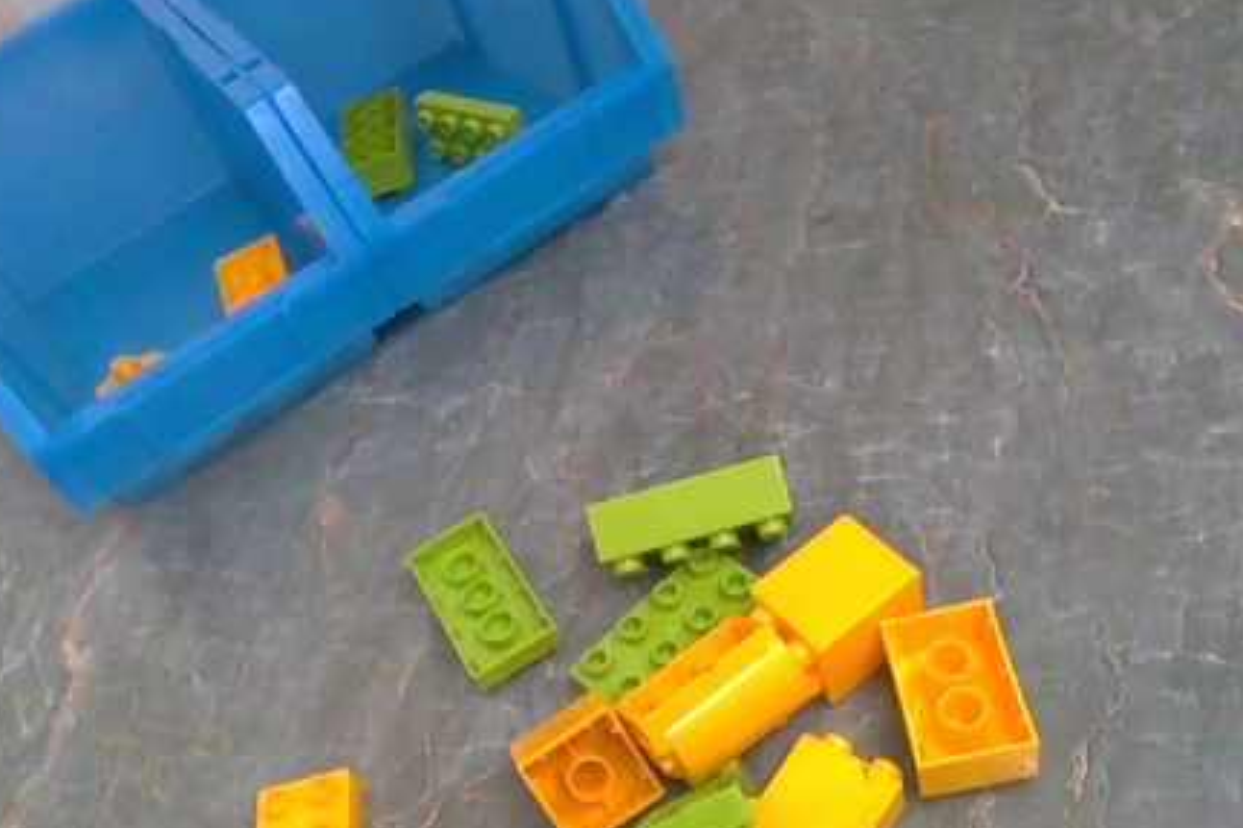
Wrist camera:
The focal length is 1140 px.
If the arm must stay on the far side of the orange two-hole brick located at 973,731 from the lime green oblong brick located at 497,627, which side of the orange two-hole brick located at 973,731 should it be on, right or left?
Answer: right
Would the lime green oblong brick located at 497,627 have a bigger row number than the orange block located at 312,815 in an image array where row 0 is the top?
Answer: no
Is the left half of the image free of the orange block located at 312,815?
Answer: no
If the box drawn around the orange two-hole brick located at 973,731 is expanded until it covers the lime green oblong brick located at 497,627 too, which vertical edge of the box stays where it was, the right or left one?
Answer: right
